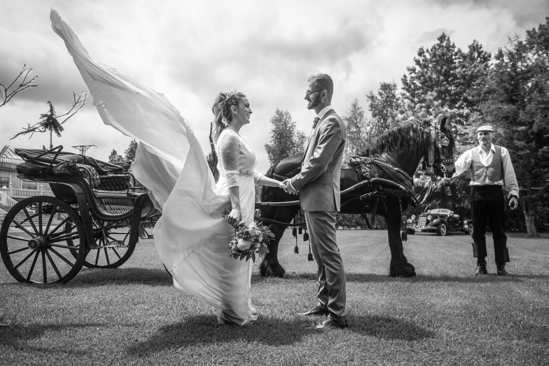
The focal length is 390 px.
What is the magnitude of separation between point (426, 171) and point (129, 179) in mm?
5665

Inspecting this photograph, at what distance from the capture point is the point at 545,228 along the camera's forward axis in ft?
84.7

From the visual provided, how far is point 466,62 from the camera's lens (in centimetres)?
3070

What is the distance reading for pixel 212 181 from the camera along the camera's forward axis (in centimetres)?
382

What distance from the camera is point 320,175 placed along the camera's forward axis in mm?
3801

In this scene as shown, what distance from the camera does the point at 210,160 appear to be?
675 centimetres

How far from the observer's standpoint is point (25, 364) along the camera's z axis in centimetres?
278

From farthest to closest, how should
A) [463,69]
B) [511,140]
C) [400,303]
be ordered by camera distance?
[463,69] > [511,140] > [400,303]

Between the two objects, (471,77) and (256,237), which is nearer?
(256,237)

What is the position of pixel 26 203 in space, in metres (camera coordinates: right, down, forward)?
(-3.60, 0.29, 5.71)

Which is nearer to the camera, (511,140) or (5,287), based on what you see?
(5,287)

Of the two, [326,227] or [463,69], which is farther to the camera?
[463,69]

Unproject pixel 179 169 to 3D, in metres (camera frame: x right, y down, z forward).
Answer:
(-0.94, -0.14, 3.90)

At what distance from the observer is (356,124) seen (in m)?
40.5

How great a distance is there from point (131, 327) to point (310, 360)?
1.77 meters

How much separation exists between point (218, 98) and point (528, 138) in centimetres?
2148

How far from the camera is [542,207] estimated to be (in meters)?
20.5

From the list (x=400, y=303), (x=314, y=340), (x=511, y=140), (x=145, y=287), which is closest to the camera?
(x=314, y=340)

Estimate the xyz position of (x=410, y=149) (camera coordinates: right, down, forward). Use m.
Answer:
(2.34, -0.57, 6.77)

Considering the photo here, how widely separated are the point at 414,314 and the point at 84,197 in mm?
4657

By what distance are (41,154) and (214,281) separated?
3.65 m

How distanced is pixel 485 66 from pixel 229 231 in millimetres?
33184

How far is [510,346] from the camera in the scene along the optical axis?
10.7 ft
